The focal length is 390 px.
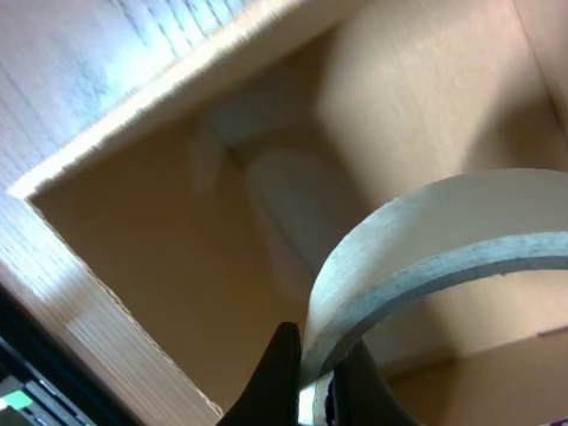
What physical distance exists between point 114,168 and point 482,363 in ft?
0.639

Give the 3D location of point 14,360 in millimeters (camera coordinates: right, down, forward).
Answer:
(-186, 102, 281)

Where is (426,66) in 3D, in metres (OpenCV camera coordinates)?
(0.057, -0.058, 0.147)

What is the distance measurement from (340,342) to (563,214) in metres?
0.044

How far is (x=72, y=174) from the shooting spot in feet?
0.328

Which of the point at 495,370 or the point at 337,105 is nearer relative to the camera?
the point at 337,105

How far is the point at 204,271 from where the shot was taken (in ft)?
0.464

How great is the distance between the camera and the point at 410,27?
0.143 m

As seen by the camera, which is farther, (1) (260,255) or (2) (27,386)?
(2) (27,386)

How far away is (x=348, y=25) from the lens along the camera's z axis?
14.8cm

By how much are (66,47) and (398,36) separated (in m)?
0.150

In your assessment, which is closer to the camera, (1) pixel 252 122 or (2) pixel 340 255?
(2) pixel 340 255

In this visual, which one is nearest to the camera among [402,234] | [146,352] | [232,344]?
[402,234]

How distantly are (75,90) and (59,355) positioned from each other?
20.3cm

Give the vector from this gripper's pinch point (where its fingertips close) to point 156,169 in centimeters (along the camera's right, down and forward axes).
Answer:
(-5.1, -4.9, 4.2)

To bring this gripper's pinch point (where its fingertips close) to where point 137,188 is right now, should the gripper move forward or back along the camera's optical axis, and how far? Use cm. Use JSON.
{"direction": "forward", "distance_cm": 3.1}

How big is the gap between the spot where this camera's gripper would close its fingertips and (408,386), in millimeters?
145

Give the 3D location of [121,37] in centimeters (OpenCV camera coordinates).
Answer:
(-7.2, -7.8, 17.6)

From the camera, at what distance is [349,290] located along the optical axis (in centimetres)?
7.1

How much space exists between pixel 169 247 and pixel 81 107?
11.2 centimetres

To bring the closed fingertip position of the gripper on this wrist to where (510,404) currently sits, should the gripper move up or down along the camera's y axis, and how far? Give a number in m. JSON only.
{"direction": "down", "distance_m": 0.054}

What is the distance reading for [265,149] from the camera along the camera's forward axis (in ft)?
0.592

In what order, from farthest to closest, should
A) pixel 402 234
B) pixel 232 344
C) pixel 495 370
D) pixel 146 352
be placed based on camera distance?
pixel 146 352
pixel 495 370
pixel 232 344
pixel 402 234

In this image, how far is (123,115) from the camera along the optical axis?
0.078 metres

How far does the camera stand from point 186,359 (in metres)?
0.119

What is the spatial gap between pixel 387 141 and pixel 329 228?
0.052 m

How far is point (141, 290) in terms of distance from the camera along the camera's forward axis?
4.48 inches
